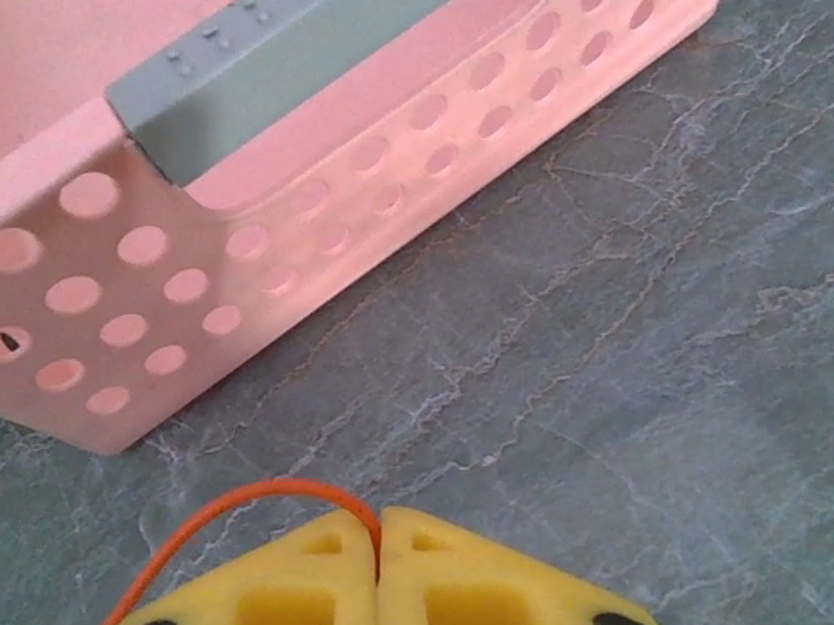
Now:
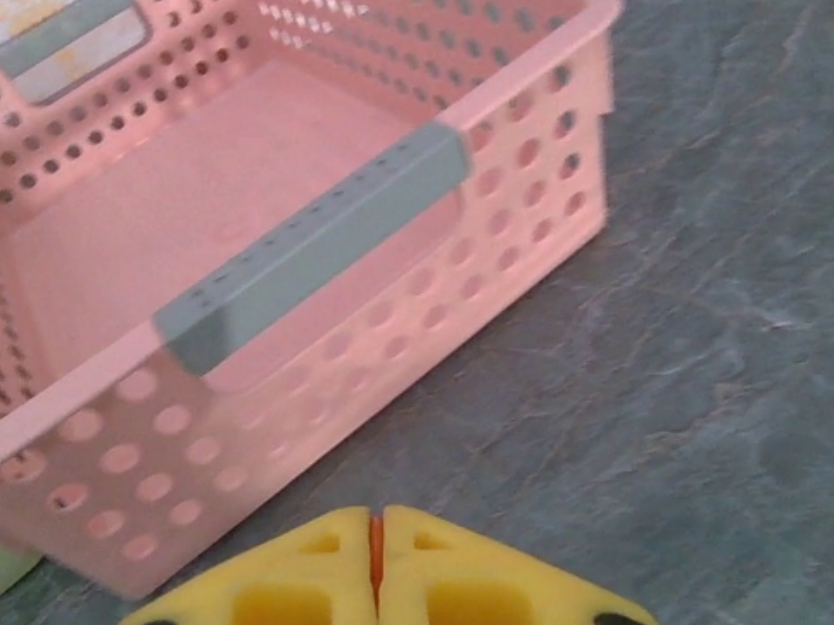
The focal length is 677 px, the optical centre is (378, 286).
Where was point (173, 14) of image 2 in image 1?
out of view
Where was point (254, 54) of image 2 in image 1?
out of view
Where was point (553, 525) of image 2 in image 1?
[633, 396]
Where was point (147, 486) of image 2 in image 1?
[114, 329]
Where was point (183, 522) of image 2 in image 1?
[164, 371]
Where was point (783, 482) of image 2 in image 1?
out of view
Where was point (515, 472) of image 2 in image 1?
[584, 326]
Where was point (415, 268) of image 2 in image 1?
[483, 48]
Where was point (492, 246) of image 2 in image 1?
[582, 27]
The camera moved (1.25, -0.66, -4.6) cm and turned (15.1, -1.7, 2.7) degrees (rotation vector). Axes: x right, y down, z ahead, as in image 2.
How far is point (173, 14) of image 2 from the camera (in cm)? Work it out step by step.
Match in image 1: out of view, so can't triangulate
Depth ≈ 38.3 cm
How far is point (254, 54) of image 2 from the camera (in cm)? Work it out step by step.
Match in image 1: out of view, so can't triangulate
Depth ≈ 40.8 cm
